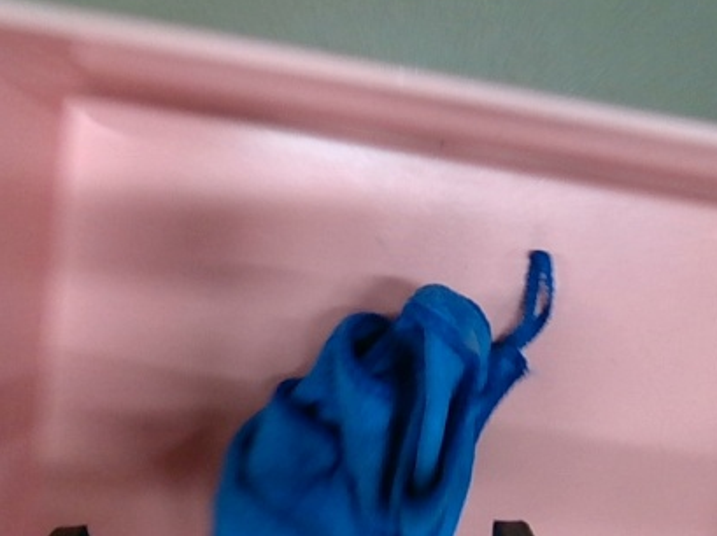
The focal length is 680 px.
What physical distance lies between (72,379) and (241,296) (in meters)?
0.075

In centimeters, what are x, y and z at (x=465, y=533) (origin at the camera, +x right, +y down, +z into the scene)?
(4.4, 10.9, 27.7)

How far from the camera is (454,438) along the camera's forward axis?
0.216m

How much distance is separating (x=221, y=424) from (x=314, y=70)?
0.156m

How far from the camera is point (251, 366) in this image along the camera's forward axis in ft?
0.862

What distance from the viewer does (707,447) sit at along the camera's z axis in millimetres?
271

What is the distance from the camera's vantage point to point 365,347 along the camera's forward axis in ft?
0.755

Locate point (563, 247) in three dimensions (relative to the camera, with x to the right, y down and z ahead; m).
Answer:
(0.077, -0.007, 0.257)

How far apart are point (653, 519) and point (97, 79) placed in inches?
10.62

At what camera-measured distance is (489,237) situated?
0.840ft

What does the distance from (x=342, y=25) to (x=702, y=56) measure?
13.0cm

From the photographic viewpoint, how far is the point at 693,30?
24.7cm

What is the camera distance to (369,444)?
22.0 centimetres

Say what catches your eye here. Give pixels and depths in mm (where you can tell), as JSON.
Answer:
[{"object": "blue trash wad", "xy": [369, 470], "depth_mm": 222}, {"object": "pink bin", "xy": [300, 95]}]

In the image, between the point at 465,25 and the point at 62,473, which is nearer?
the point at 465,25

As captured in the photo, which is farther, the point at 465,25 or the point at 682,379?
the point at 682,379

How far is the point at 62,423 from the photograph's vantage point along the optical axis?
0.265 metres
